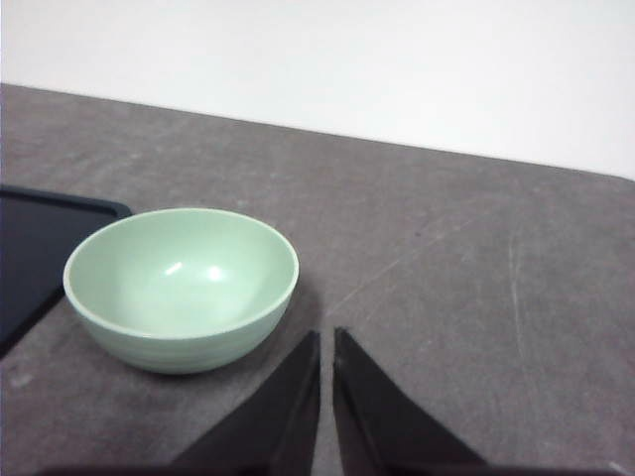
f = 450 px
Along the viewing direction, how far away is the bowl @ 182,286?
0.342 m
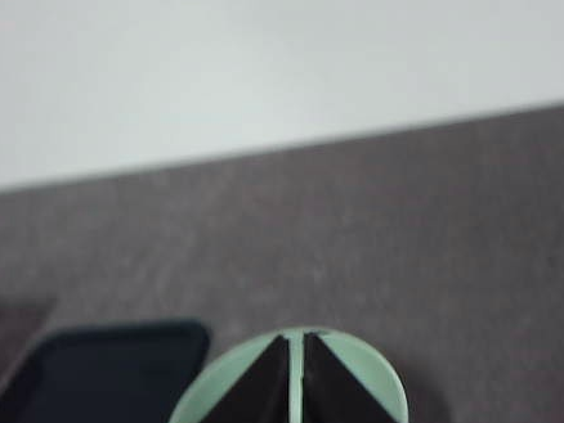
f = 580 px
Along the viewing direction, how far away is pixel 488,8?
0.624 m
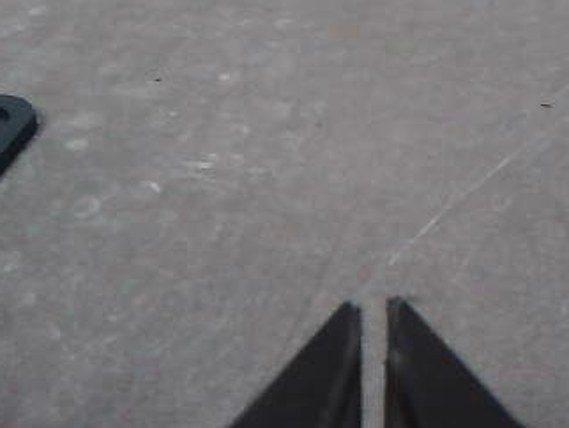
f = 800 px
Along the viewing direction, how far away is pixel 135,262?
0.340 m
